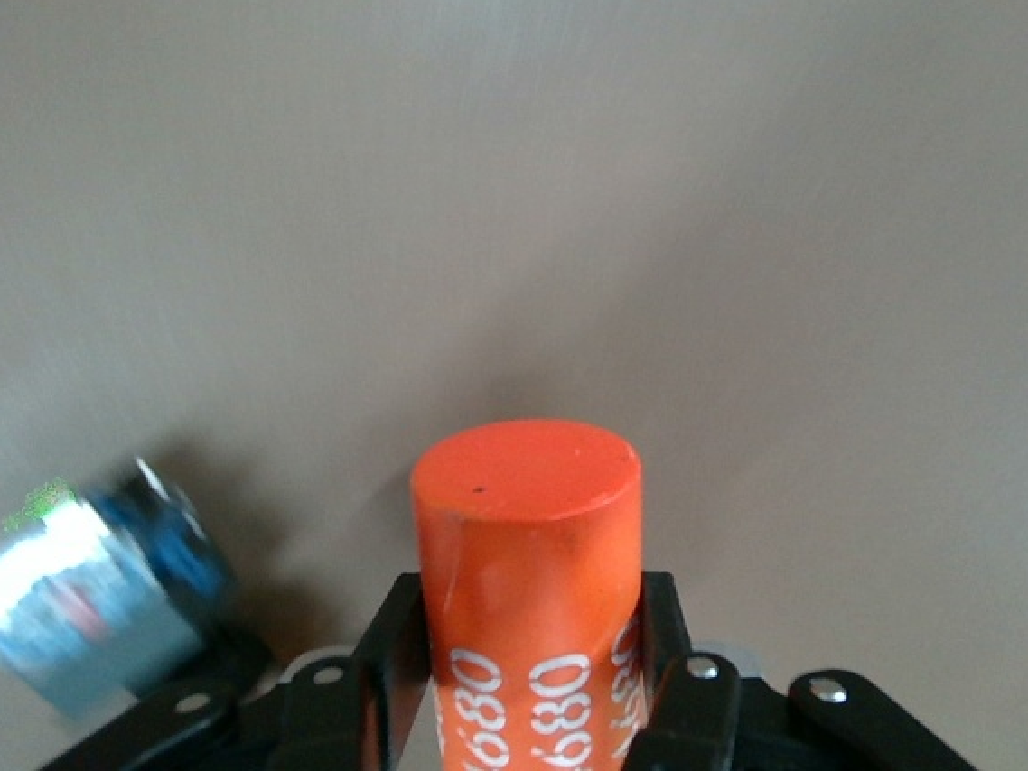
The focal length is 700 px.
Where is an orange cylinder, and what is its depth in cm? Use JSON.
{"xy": [528, 508], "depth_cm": 12.1}
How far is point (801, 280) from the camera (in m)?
0.199
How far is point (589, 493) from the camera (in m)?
0.125
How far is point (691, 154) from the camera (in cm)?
18.5
